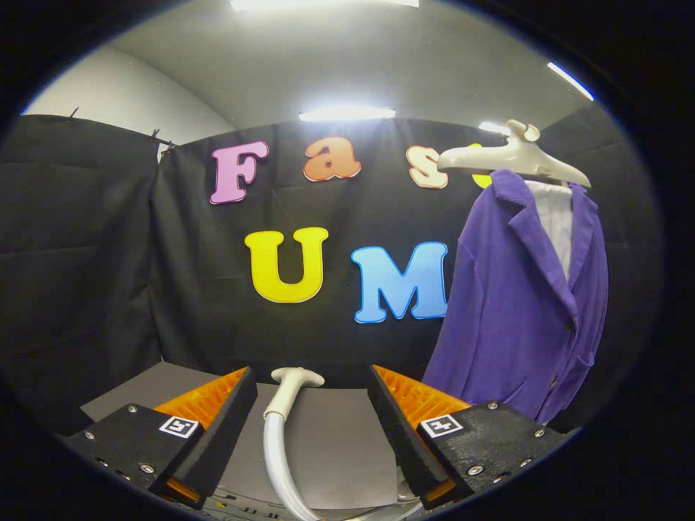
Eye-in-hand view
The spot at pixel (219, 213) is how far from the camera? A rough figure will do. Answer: 0.81 metres
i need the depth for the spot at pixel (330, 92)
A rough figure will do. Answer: 1.72 metres
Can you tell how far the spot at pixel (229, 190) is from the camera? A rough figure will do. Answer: 0.81 metres
